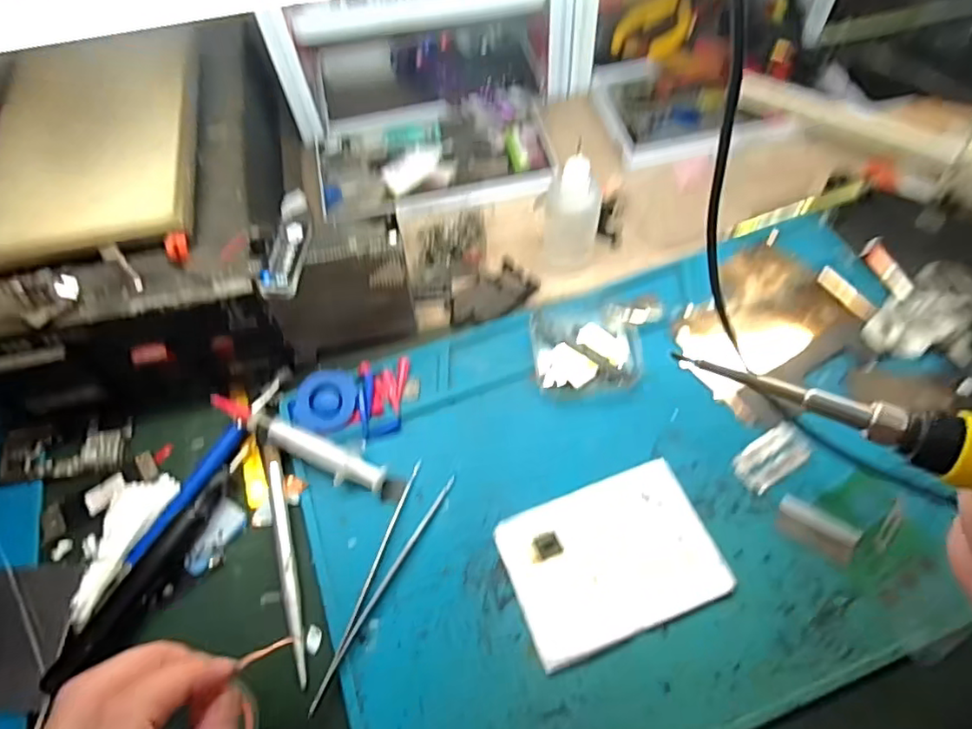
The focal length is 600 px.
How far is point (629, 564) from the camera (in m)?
0.31
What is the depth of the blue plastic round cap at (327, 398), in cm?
35.2
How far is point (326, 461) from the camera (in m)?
0.33
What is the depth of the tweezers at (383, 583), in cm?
30.7
